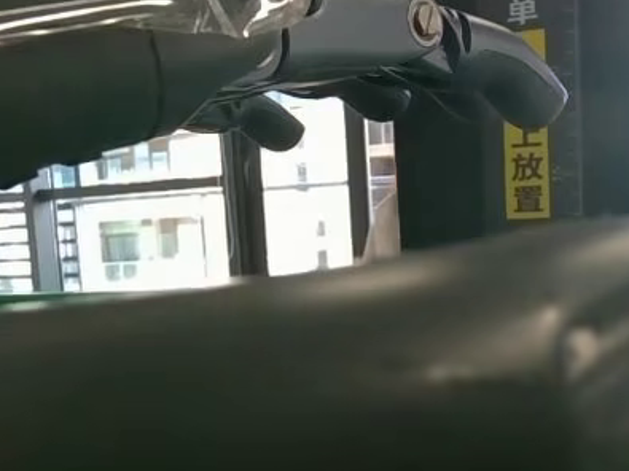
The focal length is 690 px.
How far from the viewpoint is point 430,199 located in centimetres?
36.2

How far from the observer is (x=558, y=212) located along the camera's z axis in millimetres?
337

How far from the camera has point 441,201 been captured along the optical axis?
36.0 cm

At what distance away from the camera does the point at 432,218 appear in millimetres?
361

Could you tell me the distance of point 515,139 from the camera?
345 mm

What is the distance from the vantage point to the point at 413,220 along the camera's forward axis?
36.5 centimetres
